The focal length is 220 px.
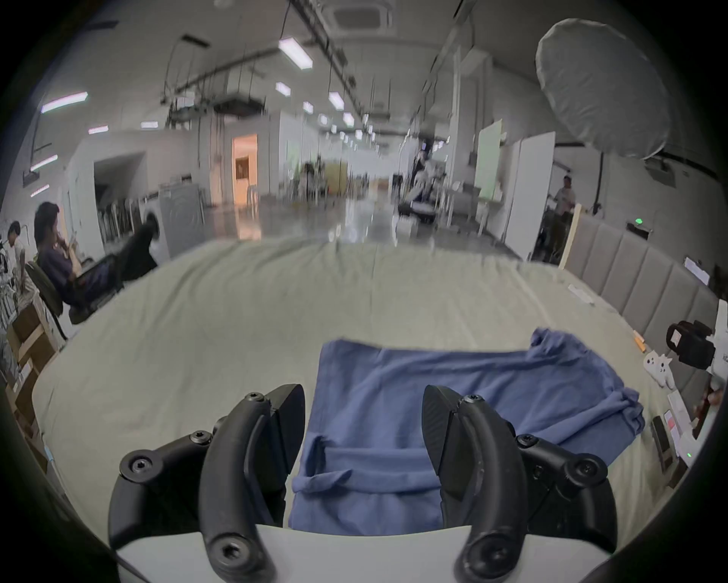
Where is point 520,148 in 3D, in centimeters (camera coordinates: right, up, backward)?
(239.6, 219.3, -223.8)

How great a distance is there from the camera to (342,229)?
10.847ft

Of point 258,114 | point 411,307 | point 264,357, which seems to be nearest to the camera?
point 264,357

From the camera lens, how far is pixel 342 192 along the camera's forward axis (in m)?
6.59

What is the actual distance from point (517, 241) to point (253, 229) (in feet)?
13.92

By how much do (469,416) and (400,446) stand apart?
204 millimetres

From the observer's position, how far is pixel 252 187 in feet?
17.45

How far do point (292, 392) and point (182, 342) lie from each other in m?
0.40

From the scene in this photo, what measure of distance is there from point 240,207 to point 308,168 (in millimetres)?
2264

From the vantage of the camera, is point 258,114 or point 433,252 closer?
point 433,252

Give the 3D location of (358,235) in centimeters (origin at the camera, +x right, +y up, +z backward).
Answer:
(-7.6, 80.5, -301.5)

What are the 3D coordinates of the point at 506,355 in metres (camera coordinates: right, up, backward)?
(0.275, -0.121, -0.349)

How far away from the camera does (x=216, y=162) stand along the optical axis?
5.09 metres

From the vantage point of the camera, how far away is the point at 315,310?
0.46m

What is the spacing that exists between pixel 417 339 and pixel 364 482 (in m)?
0.27

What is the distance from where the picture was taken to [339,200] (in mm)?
5957

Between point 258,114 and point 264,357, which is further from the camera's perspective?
point 258,114

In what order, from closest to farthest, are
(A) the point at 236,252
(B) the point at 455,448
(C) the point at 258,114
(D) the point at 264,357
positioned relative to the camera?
(B) the point at 455,448
(D) the point at 264,357
(A) the point at 236,252
(C) the point at 258,114

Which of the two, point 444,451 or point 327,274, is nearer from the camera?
point 444,451

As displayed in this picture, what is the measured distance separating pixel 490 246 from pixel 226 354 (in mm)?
3599

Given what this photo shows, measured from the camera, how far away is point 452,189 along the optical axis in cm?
346.7

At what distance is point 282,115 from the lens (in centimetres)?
488.0

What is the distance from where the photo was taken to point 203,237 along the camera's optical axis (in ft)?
6.83
